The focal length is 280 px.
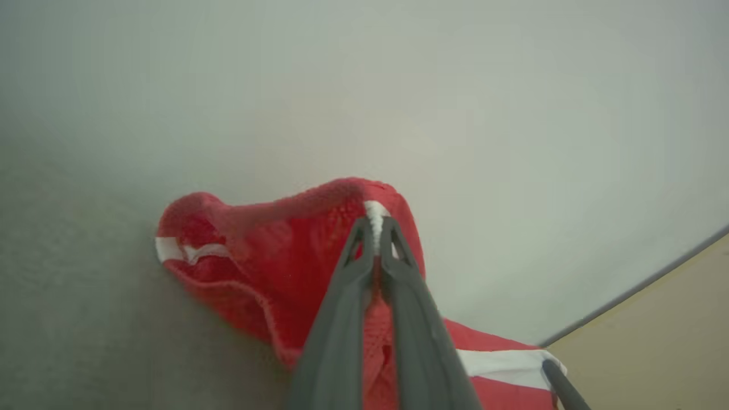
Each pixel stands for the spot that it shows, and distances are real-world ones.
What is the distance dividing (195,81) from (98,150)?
13.1cm

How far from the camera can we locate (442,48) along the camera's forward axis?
313mm

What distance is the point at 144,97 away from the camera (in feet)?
0.865

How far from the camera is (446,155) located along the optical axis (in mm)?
396

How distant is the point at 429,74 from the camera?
0.328 meters

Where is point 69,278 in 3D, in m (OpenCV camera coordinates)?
(-0.117, 0.025, 0.102)

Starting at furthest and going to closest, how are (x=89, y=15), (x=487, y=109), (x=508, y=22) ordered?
(x=487, y=109) > (x=508, y=22) > (x=89, y=15)

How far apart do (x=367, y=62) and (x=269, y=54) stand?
4.06 inches

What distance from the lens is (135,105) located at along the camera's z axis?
0.871ft

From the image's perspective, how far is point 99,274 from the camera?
0.118 metres

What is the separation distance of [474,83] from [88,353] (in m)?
0.409

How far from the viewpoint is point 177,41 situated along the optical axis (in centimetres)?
24.5

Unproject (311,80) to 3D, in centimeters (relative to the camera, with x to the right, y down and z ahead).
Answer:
(-5.8, -14.7, 29.8)

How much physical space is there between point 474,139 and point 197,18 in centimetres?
34.9

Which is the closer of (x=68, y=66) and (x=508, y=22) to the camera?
(x=68, y=66)

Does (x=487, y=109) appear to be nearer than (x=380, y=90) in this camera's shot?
No

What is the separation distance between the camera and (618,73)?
36.5 cm

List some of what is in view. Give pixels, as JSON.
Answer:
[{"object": "red garment", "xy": [267, 262]}]
